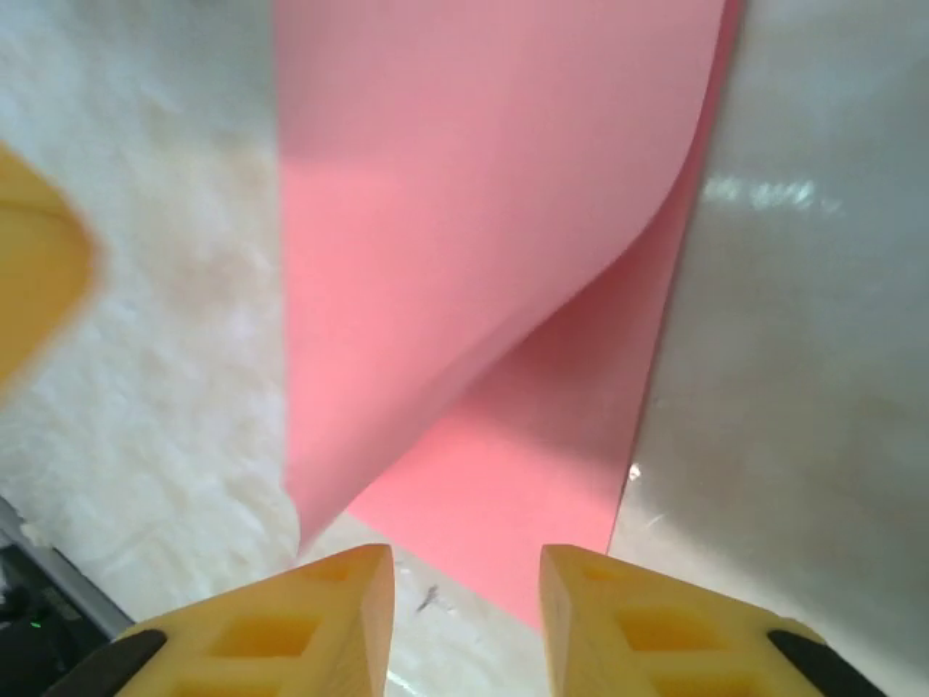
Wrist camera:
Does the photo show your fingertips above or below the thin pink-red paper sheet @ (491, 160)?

below

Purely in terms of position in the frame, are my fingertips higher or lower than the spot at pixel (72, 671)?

higher

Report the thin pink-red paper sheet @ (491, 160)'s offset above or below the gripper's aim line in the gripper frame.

59 mm up

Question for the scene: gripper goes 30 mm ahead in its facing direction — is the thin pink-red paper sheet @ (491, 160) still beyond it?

yes

